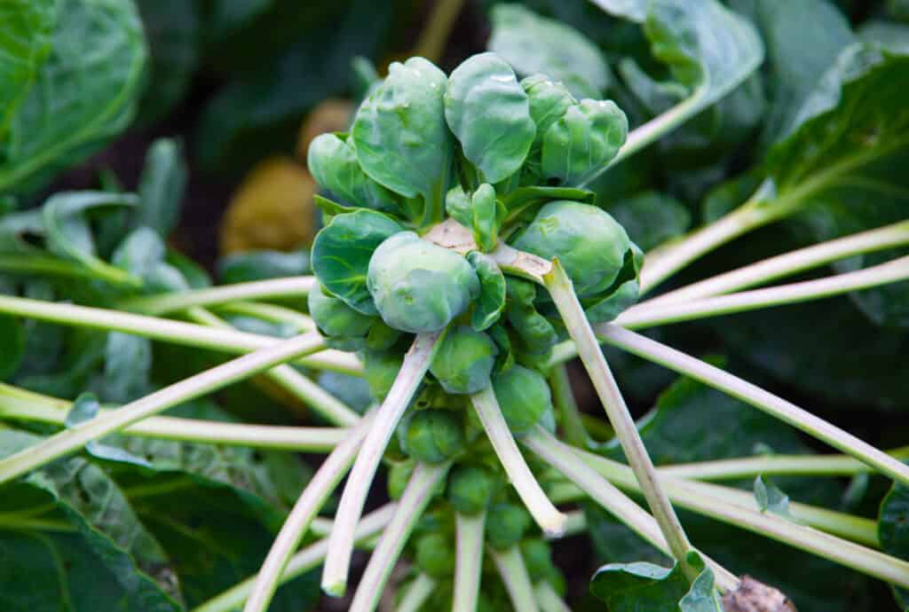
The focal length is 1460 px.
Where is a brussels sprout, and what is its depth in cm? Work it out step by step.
Position in the image: (578, 243)
Edge pixels: (533, 219), (621, 267)
Size in pixels = √((621 − 533)² + (267 − 219)²) = 100 px
True size ≈ 3.8 cm
Depth = focal length × true size / size in pixels = 1460 × 3.8 / 100 = 55.5 cm
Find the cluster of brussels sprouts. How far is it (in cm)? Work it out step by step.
Position in the image: (464, 293)
Edge pixels: (446, 576), (468, 60)
Size in pixels = √((468 − 446)² + (576 − 60)²) = 516 px
True size ≈ 19.9 cm
Depth = focal length × true size / size in pixels = 1460 × 19.9 / 516 = 56.3 cm
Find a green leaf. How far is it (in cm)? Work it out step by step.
Position in the image: (407, 131)
Edge pixels: (402, 65), (411, 197)
Size in pixels = √((411 − 402)² + (197 − 65)²) = 132 px
True size ≈ 5.1 cm
Depth = focal length × true size / size in pixels = 1460 × 5.1 / 132 = 56.4 cm
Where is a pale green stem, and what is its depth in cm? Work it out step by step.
Position in the image: (617, 415)
Edge pixels: (555, 262), (693, 578)
Size in pixels = √((693 − 555)² + (578 − 262)²) = 345 px
True size ≈ 12.3 cm
Depth = focal length × true size / size in pixels = 1460 × 12.3 / 345 = 52.1 cm
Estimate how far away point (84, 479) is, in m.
0.643
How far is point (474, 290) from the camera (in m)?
0.548
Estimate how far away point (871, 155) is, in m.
0.740
